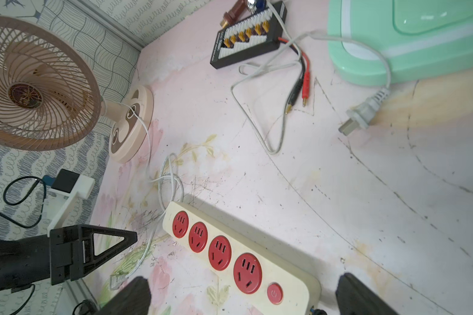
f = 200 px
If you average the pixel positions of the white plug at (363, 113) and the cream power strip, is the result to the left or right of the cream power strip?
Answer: Right
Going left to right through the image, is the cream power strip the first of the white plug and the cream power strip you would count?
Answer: Yes
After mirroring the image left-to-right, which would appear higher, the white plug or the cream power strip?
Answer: The white plug
